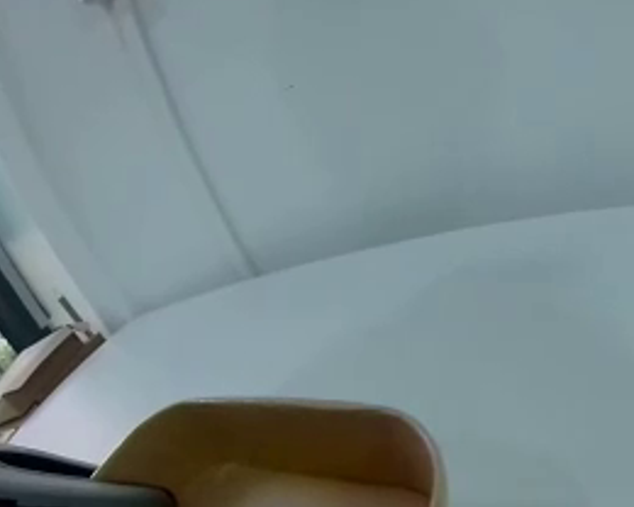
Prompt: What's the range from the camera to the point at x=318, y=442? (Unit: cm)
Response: It's 13.6 cm away.

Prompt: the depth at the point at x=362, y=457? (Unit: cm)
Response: Around 12.6 cm.

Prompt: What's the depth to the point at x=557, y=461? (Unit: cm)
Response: I'd estimate 10.8 cm.

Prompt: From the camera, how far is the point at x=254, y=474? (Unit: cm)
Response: Estimated at 15.5 cm.

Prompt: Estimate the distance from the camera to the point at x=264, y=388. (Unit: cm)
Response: Roughly 27.0 cm from the viewpoint.

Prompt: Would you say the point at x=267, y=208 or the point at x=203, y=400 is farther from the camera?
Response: The point at x=267, y=208, I'd say.

